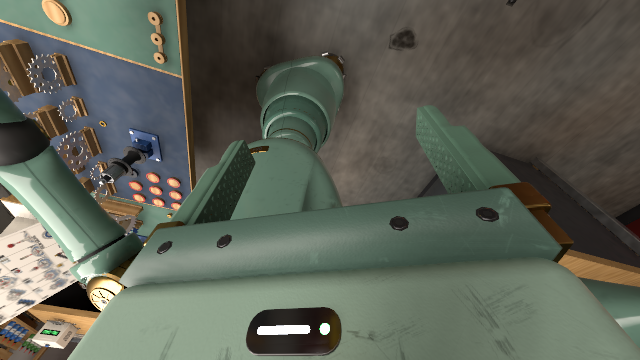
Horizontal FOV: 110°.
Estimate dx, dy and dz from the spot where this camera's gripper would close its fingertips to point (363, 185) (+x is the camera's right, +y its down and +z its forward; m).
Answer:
(0.359, 0.074, 1.742)

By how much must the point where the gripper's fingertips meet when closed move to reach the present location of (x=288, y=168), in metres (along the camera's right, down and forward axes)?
(-0.078, 0.002, 0.370)

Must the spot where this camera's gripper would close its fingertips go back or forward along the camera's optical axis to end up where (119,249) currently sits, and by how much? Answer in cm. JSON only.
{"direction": "forward", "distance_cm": 27.5}

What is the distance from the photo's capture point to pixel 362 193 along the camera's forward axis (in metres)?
1.95

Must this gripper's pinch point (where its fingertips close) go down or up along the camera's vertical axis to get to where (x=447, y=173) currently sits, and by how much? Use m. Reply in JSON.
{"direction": "down", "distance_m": 0.025}

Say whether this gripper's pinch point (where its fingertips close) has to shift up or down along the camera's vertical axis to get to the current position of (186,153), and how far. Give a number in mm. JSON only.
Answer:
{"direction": "up", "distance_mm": 57}

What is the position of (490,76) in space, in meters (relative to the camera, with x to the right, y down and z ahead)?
(0.994, -0.603, 1.317)

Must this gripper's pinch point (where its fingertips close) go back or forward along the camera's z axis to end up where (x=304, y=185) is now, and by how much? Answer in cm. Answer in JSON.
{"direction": "forward", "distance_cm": 32.0}

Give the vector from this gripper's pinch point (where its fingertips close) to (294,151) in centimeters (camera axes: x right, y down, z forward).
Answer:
(-6.9, -4.3, 41.6)

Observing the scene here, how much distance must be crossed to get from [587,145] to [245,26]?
7.738ft

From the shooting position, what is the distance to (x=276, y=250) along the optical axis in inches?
2.39

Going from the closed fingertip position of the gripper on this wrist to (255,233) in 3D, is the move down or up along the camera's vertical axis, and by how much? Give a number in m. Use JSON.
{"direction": "down", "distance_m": 0.044}

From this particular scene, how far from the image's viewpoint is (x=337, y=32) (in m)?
1.21

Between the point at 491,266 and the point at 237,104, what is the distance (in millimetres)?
1642

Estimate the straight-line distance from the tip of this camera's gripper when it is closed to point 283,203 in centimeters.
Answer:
30.2

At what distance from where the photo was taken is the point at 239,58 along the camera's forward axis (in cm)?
131.5

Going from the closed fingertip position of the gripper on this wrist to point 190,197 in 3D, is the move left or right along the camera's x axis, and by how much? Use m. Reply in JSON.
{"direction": "left", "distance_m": 0.070}

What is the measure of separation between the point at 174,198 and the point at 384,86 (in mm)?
1254

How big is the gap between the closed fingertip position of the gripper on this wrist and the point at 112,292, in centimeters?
51.2

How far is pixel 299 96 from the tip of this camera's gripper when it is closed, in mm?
831
